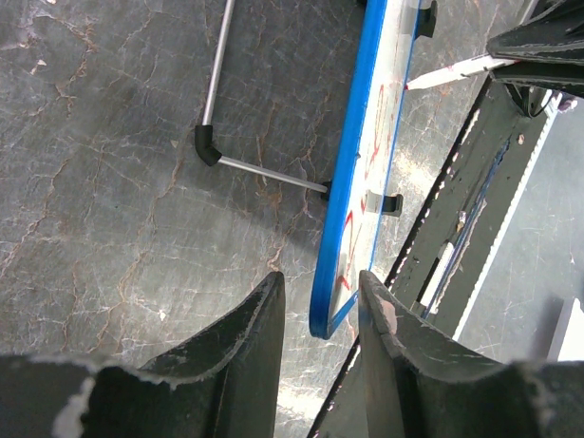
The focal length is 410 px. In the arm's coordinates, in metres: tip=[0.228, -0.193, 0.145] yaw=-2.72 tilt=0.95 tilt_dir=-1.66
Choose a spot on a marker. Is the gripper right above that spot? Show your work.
Marker: at (482, 64)
Spot straight below the gripper: (200, 242)
Offset right in the image: about 0.130 m
Offset up in the image: about 0.105 m
Image right, in the arm's axes = (cos(yaw), sin(yaw)) = (cos(-2.72), sin(-2.72)) = (-0.912, -0.409)
Image up, in the arm's axes = (-sin(yaw), cos(yaw)) = (0.409, -0.912)
Move = offset right * image right + offset up * image up = 0.130 * (-0.912, -0.409) + 0.105 * (0.409, -0.912) = (-0.076, -0.149) m
Goal = tip + move = (0.228, -0.193) + (-0.076, -0.149) = (0.152, -0.342) m
Distance to move = sqrt((-0.076)^2 + (-0.149)^2) = 0.167 m
Lined up (within 0.02 m)? 0.167 >= 0.02, so no
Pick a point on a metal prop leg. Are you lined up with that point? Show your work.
Metal prop leg: at (208, 152)
Spot straight below the gripper: (200, 242)
Offset right in the image: about 0.006 m
Offset up in the image: about 0.057 m
Image right, in the arm's axes = (cos(yaw), sin(yaw)) = (cos(-2.72), sin(-2.72)) = (-0.912, -0.409)
Image up, in the arm's axes = (-sin(yaw), cos(yaw)) = (0.409, -0.912)
Move = offset right * image right + offset up * image up = 0.006 * (-0.912, -0.409) + 0.057 * (0.409, -0.912) = (0.018, -0.054) m
Goal = tip + move = (0.228, -0.193) + (0.018, -0.054) = (0.246, -0.247) m
Distance to move = sqrt(0.018^2 + (-0.054)^2) = 0.057 m
Lined up (within 0.02 m)? 0.057 >= 0.02, so no
